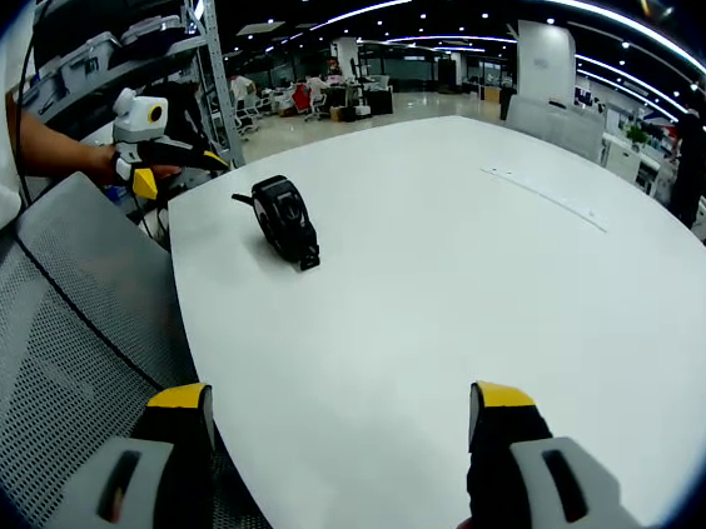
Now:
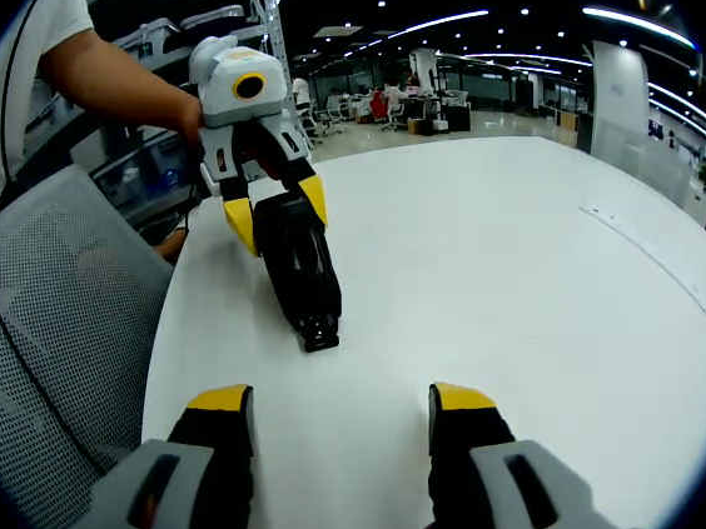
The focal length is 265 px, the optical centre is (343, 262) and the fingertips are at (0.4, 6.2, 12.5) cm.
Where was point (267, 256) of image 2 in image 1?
[267, 218]
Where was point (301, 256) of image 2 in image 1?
[293, 210]
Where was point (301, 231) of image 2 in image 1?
[289, 197]
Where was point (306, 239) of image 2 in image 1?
[293, 200]
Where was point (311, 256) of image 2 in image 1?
[298, 210]
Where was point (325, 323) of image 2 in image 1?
[310, 252]
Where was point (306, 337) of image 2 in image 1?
[300, 263]
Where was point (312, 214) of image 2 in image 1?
[293, 188]
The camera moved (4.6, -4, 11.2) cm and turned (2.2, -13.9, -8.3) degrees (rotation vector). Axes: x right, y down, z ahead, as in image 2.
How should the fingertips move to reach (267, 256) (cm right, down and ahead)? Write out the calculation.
Match in image 1: (267, 218)
Lens distortion: small
Without the rotation = (267, 218) rotated by (-2.2, 13.9, 8.3) degrees = (339, 224)
Shift in x = 339 − 267 = 72 px
Pixels from centre = 339 − 343 = -4 px
Depth = (focal length × move right − pixels from centre × move ahead) ÷ shift = (265 × 4.6 − (-4) × 11.2) ÷ 72 = (1219 − (-44.8)) ÷ 72 = 1263.8 ÷ 72 = 17.6 cm
Right of the camera ≈ -5.2 cm
Down from the camera ≈ -0.3 cm
From the fingertips = (right, down, depth) − fingertips = (-5.2, -0.3, 17.6) − (0.4, 6.2, 12.5) = (-5.6, -6.5, 5.1) cm
Would the fingertips close on that exact spot? no
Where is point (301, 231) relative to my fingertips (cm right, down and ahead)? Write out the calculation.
Match in image 1: (289, 197)
Lens distortion: small
Without the rotation = (289, 197) rotated by (-2.2, 13.9, 8.3) degrees = (363, 206)
Shift in x = 363 − 301 = 62 px
Pixels from centre = 363 − 343 = 20 px
Depth = (focal length × move right − pixels from centre × move ahead) ÷ shift = (265 × 4.6 − 20 × 11.2) ÷ 62 = (1219 − 224) ÷ 62 = 995 ÷ 62 = 16.0 cm
Right of the camera = (x − centre x) × depth ÷ focal length = (301 − 343) × 16.0 ÷ 265 = -2.5 cm
Down from the camera = (y − centre y) × depth ÷ focal length = (231 − 262) × 16.0 ÷ 265 = -1.9 cm
From the fingertips = (right, down, depth) − fingertips = (-2.5, -1.9, 16.0) − (0.4, 6.2, 12.5) = (-2.9, -8.1, 3.5) cm
Would the fingertips close on that exact spot? no
